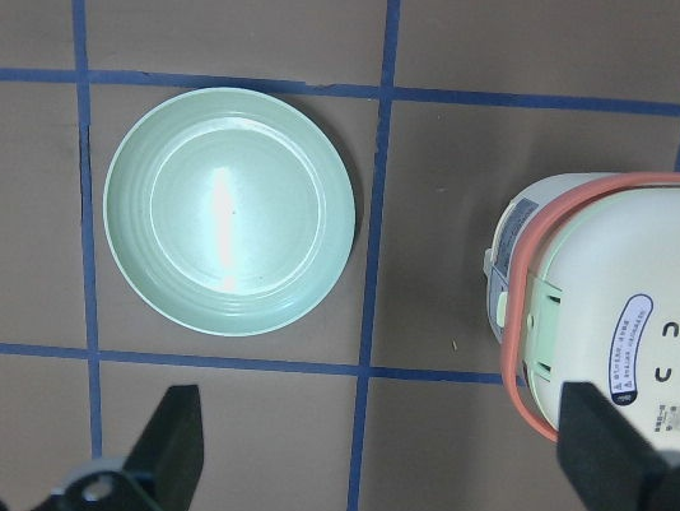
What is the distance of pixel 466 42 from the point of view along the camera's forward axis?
463mm

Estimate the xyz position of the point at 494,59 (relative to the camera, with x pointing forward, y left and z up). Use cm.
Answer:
(46.5, -12.2, 15.4)

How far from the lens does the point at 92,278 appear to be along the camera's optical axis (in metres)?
0.498

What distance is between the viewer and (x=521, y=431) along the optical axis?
520 mm

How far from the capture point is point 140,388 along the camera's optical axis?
51.6 centimetres

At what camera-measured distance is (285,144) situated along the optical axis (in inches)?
18.66

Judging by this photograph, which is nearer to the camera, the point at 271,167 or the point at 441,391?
the point at 271,167

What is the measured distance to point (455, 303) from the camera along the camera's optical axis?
50.0cm

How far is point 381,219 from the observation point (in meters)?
0.488

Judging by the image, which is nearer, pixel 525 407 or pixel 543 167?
pixel 525 407

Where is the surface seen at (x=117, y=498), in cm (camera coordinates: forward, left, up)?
(9.7, 3.7, -4.0)

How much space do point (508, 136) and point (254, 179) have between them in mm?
209

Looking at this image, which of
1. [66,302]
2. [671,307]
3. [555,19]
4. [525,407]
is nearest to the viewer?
[671,307]

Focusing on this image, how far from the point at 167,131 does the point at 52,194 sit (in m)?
0.112

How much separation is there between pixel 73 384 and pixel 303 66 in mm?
338

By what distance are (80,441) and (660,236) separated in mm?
487

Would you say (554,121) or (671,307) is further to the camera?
(554,121)

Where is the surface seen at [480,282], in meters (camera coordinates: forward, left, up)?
(0.496, -0.118, -0.022)

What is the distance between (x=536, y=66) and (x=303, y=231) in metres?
0.226

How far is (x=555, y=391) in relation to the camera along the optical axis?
32.9 cm

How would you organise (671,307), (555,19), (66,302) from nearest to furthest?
1. (671,307)
2. (555,19)
3. (66,302)

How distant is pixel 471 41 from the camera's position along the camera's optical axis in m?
0.463

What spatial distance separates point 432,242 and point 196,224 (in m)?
0.196
